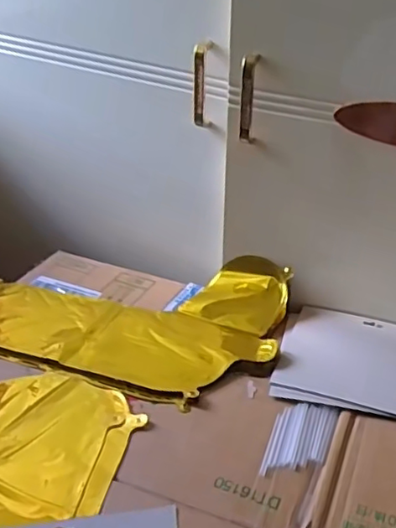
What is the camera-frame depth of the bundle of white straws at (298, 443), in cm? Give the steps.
Opposite edges: (258, 474), (338, 410)
True size across the view ≈ 10.4 cm
Size in the image = sqrt((338 - 258)^2 + (474 - 410)^2) = 102 px
Focal length ≈ 580 px
Distance = focal length * true size / size in the image = 580 * 10.4 / 102 = 59.1 cm
